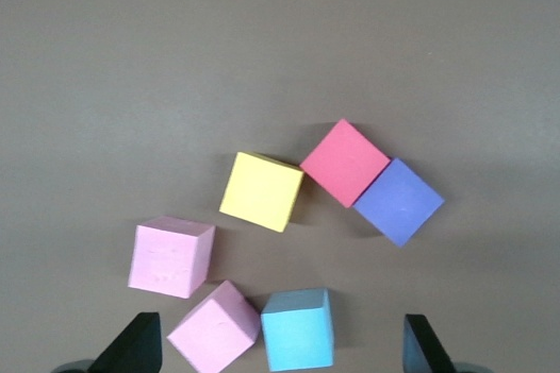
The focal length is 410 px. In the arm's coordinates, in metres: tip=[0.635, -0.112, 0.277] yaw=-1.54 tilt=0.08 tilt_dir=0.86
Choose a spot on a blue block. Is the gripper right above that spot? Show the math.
Blue block: at (296, 316)
Where the gripper would land: (314, 230)
Error right in the picture ≈ -0.016 m
Error up in the picture ≈ -0.075 m
Picture right, in the arm's axes = (cos(yaw), sin(yaw)) = (cos(-1.54), sin(-1.54)) = (0.031, -1.000)
Picture up, in the arm's axes = (-sin(yaw), cos(yaw)) = (1.000, 0.031)
Move = error right · picture right + error up · picture up = -0.016 · (0.031, -1.000) + (-0.075) · (1.000, 0.031) = (-0.075, 0.014) m
Goal = tip + move = (0.635, -0.112) + (-0.075, 0.014) = (0.560, -0.098) m
Length of the move = √((-0.075)² + 0.014²) = 0.076 m
Lined up (within 0.02 m)? 0.076 ≥ 0.02, so no
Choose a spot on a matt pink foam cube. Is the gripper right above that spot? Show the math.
Matt pink foam cube: at (345, 162)
Where the gripper would land: (314, 230)
Error right in the picture ≈ 0.032 m
Error up in the picture ≈ 0.072 m
Picture right, in the arm's axes = (cos(yaw), sin(yaw)) = (cos(-1.54), sin(-1.54)) = (0.031, -1.000)
Picture up, in the arm's axes = (-sin(yaw), cos(yaw)) = (1.000, 0.031)
Move = error right · picture right + error up · picture up = 0.032 · (0.031, -1.000) + 0.072 · (1.000, 0.031) = (0.073, -0.030) m
Goal = tip + move = (0.635, -0.112) + (0.073, -0.030) = (0.708, -0.142) m
Length of the move = √(0.073² + (-0.030)²) = 0.079 m
Lined up (within 0.02 m)? 0.079 ≥ 0.02, so no
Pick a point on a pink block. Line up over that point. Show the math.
Pink block: at (220, 328)
Where the gripper would land: (314, 230)
Error right in the picture ≈ -0.091 m
Error up in the picture ≈ -0.088 m
Picture right, in the arm's axes = (cos(yaw), sin(yaw)) = (cos(-1.54), sin(-1.54)) = (0.031, -1.000)
Picture up, in the arm's axes = (-sin(yaw), cos(yaw)) = (1.000, 0.031)
Move = error right · picture right + error up · picture up = -0.091 · (0.031, -1.000) + (-0.088) · (1.000, 0.031) = (-0.091, 0.088) m
Goal = tip + move = (0.635, -0.112) + (-0.091, 0.088) = (0.544, -0.024) m
Length of the move = √((-0.091)² + 0.088²) = 0.127 m
Lined up already (within 0.02 m)? 0.127 ≥ 0.02, so no
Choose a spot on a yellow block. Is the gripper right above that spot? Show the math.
Yellow block: at (263, 187)
Where the gripper would land: (314, 230)
Error right in the picture ≈ -0.044 m
Error up in the picture ≈ 0.050 m
Picture right, in the arm's axes = (cos(yaw), sin(yaw)) = (cos(-1.54), sin(-1.54)) = (0.031, -1.000)
Picture up, in the arm's axes = (-sin(yaw), cos(yaw)) = (1.000, 0.031)
Move = error right · picture right + error up · picture up = -0.044 · (0.031, -1.000) + 0.050 · (1.000, 0.031) = (0.049, 0.046) m
Goal = tip + move = (0.635, -0.112) + (0.049, 0.046) = (0.684, -0.066) m
Length of the move = √(0.049² + 0.046²) = 0.067 m
Lined up (within 0.02 m)? 0.067 ≥ 0.02, so no
